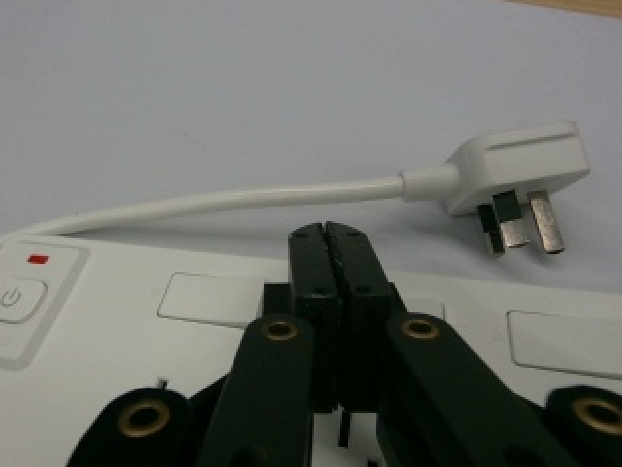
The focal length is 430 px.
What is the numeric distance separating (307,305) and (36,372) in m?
0.077

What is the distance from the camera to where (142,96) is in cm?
22.1

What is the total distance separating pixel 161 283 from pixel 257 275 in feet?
0.088

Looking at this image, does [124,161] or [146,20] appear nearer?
[124,161]

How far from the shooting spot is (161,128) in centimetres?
20.2

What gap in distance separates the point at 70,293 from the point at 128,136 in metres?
0.106

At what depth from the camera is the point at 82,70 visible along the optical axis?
0.243 meters

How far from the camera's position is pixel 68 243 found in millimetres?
128

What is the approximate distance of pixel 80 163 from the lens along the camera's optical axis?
191mm

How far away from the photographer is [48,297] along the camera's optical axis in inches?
4.57

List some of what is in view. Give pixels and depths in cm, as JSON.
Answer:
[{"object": "white power strip", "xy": [114, 332], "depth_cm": 11.0}, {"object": "plug", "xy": [515, 173], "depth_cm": 12.7}, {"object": "power button", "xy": [10, 297], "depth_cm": 11.7}]

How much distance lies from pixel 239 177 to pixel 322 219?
0.042 metres

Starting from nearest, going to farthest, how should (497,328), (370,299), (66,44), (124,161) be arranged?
(370,299)
(497,328)
(124,161)
(66,44)

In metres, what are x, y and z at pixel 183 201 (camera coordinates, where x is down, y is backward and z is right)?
(-0.011, -0.149, -0.045)

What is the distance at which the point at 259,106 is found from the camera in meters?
0.207

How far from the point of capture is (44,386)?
102 mm

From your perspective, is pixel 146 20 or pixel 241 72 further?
pixel 146 20

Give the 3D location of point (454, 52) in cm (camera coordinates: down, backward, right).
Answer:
(-9.2, -22.3, 7.2)
